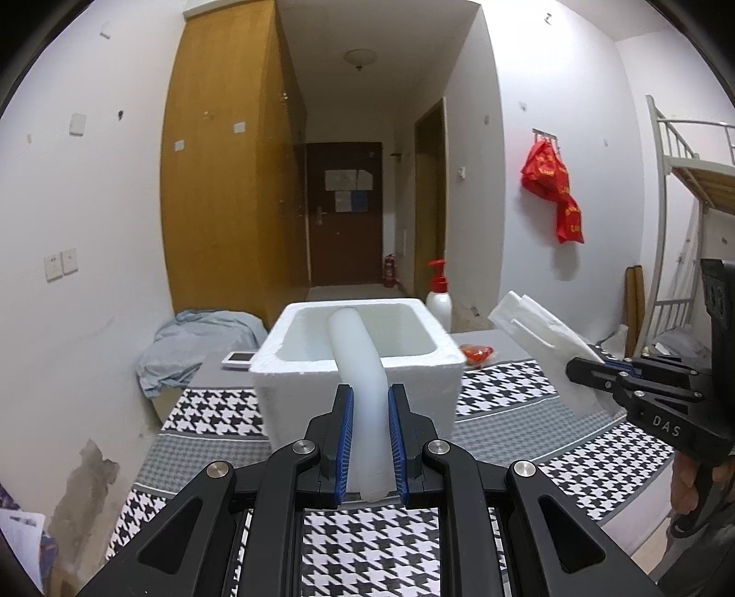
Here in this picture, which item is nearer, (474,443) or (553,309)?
(474,443)

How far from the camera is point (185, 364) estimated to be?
973 mm

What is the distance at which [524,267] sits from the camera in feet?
4.663

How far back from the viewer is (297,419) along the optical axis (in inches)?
8.70

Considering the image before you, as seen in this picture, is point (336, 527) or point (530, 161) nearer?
point (336, 527)

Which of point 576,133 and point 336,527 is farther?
point 576,133

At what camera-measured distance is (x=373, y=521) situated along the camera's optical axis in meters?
0.232

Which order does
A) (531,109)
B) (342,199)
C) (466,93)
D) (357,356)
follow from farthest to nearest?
1. (342,199)
2. (466,93)
3. (531,109)
4. (357,356)

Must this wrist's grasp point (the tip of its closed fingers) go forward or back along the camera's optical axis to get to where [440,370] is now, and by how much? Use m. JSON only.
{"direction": "forward", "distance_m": 0.084}

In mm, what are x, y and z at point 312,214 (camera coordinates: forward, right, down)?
(3643, -791, -1440)

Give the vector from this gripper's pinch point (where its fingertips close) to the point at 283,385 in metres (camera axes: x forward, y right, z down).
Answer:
(0.078, -0.066, 0.016)

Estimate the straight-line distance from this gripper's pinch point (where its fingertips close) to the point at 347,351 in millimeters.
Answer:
24

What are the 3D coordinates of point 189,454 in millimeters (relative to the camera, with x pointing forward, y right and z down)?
(295, -244, 183)

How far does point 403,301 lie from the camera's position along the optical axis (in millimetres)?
368

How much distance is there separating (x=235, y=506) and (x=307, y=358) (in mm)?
297

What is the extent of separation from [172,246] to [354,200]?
284.3 centimetres

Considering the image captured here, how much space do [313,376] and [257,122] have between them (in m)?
1.444

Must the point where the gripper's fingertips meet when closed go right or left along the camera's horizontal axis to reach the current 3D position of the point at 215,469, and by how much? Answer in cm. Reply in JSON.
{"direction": "left", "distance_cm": 4.3}

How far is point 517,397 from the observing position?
41.2cm

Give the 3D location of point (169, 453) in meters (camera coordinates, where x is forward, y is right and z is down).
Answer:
(0.288, -0.279, 0.186)

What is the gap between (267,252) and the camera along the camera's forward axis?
1513 millimetres

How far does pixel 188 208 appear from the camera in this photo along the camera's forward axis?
3.872 feet

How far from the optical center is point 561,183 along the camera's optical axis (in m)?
1.144

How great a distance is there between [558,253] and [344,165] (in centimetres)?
304.8

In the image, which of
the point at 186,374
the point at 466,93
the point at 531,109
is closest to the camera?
the point at 186,374

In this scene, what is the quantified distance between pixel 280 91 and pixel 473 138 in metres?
1.372

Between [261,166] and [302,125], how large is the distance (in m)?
2.204
